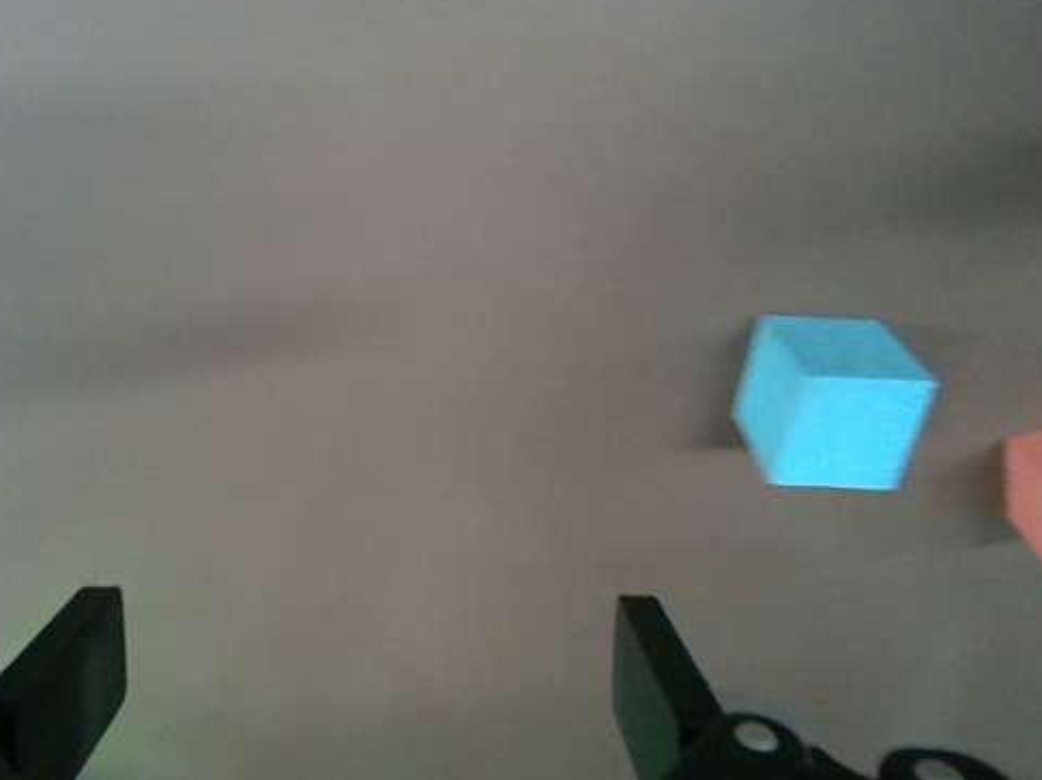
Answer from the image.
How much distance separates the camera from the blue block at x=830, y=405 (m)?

0.366 m from the camera.

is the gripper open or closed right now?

it's open

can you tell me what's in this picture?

two dark gripper fingers are at the bottom of the view over a plain greyish-brown surface, with a light blue cube on the right and part of a reddish block at the right edge.

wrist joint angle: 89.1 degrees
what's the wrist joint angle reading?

89.1 degrees

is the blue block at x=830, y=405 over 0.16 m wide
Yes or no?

No.

